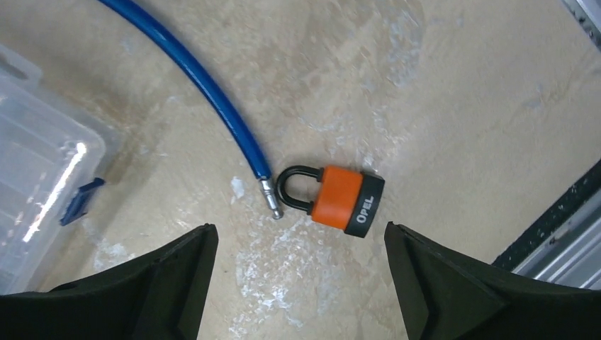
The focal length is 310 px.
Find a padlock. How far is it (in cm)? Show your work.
Location: (343, 208)
Opposite edges: (277, 180), (376, 208)
Span in pixels = √((376 - 277)² + (208 - 180)²) = 103 px
Real span ≈ 7.1 cm
Depth = focal length · real span / span in pixels = 310 · 7.1 / 103 = 21.4 cm
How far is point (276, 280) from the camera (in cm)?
24.8
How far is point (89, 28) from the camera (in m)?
0.194
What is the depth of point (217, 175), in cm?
22.3
